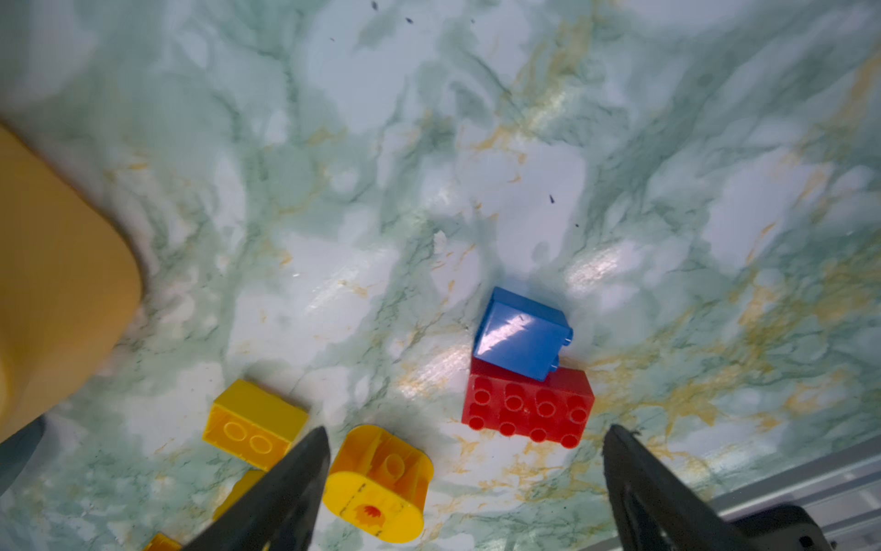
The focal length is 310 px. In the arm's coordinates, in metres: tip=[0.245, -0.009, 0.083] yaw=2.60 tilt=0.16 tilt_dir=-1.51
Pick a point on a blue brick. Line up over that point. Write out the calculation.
Blue brick: at (524, 331)
Going straight down, the gripper lands at: (472, 321)
Offset right in the picture ≈ 0.025 m
Offset up in the picture ≈ 0.005 m (measured parallel to the ground, though from here the point appears below the landing spot)
Picture right, in the arm's axes = (cos(yaw), sin(yaw)) = (cos(2.60), sin(2.60)) = (-0.857, 0.516)
Picture up, in the arm's axes = (-sin(yaw), cos(yaw)) = (-0.516, -0.857)
Move = offset right × picture right + offset up × picture up = 0.025 × (-0.857, 0.516) + 0.005 × (-0.516, -0.857) = (-0.024, 0.009) m
Goal = tip + move = (0.245, -0.009) + (-0.024, 0.009) = (0.221, 0.000) m
Length of the move = √((-0.024)² + 0.009²) = 0.026 m
Already lined up (within 0.02 m)? 0.026 ≥ 0.02, so no
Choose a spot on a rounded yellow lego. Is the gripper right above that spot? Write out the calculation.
Rounded yellow lego: at (381, 475)
Going straight down, the gripper lands at: (472, 321)
Offset right in the picture ≈ -0.050 m
Offset up in the picture ≈ -0.082 m
Picture right, in the arm's axes = (cos(yaw), sin(yaw)) = (cos(2.60), sin(2.60)) = (-0.857, 0.516)
Picture up, in the arm's axes = (-sin(yaw), cos(yaw)) = (-0.516, -0.857)
Move = offset right × picture right + offset up × picture up = -0.050 × (-0.857, 0.516) + (-0.082) × (-0.516, -0.857) = (0.085, 0.044) m
Goal = tip + move = (0.245, -0.009) + (0.085, 0.044) = (0.330, 0.035) m
Length of the move = √(0.085² + 0.044²) = 0.096 m
Lined up (within 0.02 m)? 0.096 ≥ 0.02, so no
